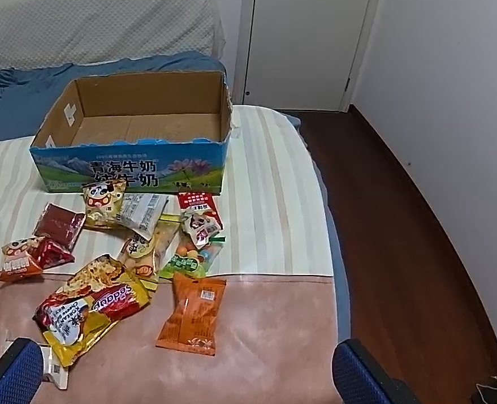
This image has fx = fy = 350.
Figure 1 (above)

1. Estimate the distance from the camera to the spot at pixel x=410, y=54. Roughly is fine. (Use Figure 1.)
1.8 metres
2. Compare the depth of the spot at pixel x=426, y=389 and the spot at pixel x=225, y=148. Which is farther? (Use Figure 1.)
the spot at pixel x=426, y=389
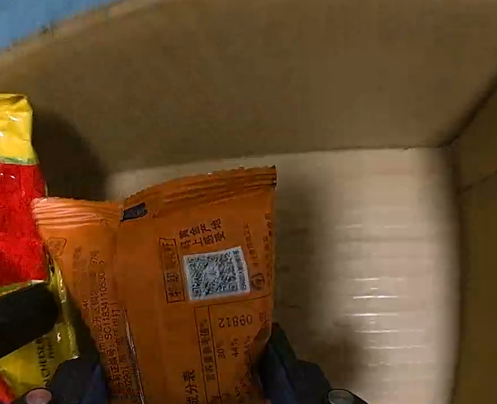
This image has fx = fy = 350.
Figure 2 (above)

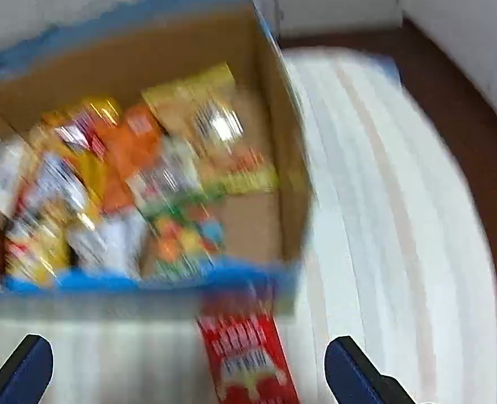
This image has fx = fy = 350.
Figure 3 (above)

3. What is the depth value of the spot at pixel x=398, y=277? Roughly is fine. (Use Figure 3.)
0.3 metres
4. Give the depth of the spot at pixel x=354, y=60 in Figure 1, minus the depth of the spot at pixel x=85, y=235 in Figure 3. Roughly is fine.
2.0 metres
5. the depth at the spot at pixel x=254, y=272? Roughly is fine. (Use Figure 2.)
0.1 metres
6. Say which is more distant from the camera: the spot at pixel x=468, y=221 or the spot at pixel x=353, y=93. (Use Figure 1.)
the spot at pixel x=353, y=93
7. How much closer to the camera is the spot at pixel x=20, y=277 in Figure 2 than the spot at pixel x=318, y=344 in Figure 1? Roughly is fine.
0.4 metres
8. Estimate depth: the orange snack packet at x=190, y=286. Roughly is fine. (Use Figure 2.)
0.1 metres
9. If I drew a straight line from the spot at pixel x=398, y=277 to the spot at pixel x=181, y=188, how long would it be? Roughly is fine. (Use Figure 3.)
0.2 metres
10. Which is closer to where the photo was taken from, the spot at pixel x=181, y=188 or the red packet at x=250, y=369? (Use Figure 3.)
the red packet at x=250, y=369
